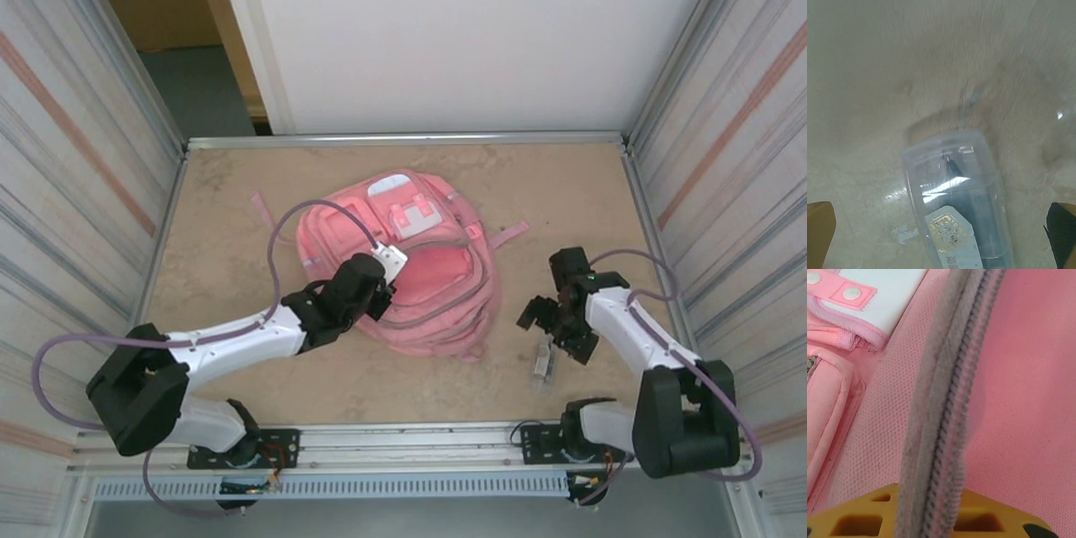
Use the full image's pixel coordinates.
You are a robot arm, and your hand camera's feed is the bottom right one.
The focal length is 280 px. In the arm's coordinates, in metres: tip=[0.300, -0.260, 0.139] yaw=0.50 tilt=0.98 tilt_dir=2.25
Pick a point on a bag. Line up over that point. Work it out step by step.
Bag: at (1045, 363)
Going straight down, the gripper lands at: (938, 507)
Gap right in the picture ≈ 0.060 m
Gap up in the picture ≈ 0.066 m
Picture right, in the arm's axes = (cos(yaw), sin(yaw)) = (cos(0.50), sin(0.50)) = (0.878, 0.479)
Picture up, in the arm's axes = (-sin(yaw), cos(yaw)) = (-0.479, 0.878)
Move = gap right × picture right + gap up × picture up = 0.060 × (0.878, 0.479) + 0.066 × (-0.479, 0.878) = (0.021, 0.087) m
Goal = tip + move = (0.300, -0.260) + (0.021, 0.087) = (0.321, -0.173) m
Length of the move = √(0.021² + 0.087²) = 0.089 m
Lined up before the move (within 0.02 m)? 0.089 ≥ 0.02, so no
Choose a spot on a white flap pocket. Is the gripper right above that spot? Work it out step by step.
White flap pocket: at (879, 270)
Going straight down, the gripper lands at: (938, 507)
Gap right in the picture ≈ -0.032 m
Gap up in the picture ≈ 0.153 m
Picture right, in the arm's axes = (cos(yaw), sin(yaw)) = (cos(0.50), sin(0.50)) = (0.878, 0.479)
Picture up, in the arm's axes = (-sin(yaw), cos(yaw)) = (-0.479, 0.878)
Move = gap right × picture right + gap up × picture up = -0.032 × (0.878, 0.479) + 0.153 × (-0.479, 0.878) = (-0.101, 0.119) m
Goal = tip + move = (0.300, -0.260) + (-0.101, 0.119) = (0.199, -0.141) m
Length of the move = √((-0.101)² + 0.119²) = 0.156 m
Lined up (within 0.02 m)? 0.156 ≥ 0.02, so no
